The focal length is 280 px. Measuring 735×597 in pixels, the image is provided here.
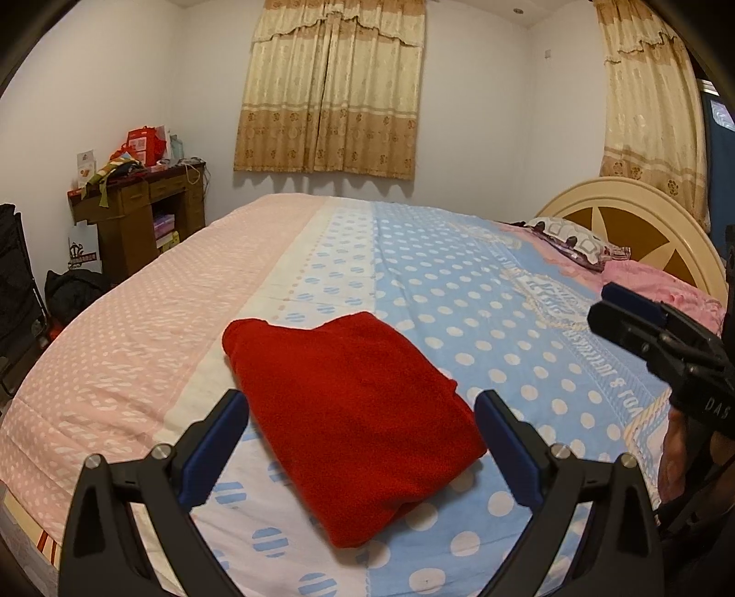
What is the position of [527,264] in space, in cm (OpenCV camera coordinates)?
(57.1, -16.8, 82.3)

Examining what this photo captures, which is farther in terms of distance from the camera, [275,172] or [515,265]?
[275,172]

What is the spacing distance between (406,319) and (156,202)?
7.478ft

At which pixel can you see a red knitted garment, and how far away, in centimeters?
(354, 413), 19.8 centimeters

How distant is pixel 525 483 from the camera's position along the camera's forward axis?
63 mm

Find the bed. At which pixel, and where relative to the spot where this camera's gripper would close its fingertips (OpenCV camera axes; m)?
(460, 276), offset (0.246, -0.127, 0.519)

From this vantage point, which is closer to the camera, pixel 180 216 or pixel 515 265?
pixel 515 265

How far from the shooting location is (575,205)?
1315 millimetres

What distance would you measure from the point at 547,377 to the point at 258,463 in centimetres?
40.2

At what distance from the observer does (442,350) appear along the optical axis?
1.306 feet

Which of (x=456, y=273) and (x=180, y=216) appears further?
(x=180, y=216)

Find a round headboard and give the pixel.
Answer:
(643, 221)

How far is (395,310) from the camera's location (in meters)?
0.489

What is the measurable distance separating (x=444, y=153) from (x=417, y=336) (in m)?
2.221

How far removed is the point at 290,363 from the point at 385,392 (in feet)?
0.287

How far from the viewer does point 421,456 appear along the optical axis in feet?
0.602

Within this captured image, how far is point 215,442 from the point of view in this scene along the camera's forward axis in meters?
0.077

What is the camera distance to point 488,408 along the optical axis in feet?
0.316

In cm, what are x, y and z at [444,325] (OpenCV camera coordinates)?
(14.4, 1.9, 46.2)

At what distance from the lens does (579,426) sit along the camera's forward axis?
0.262 m
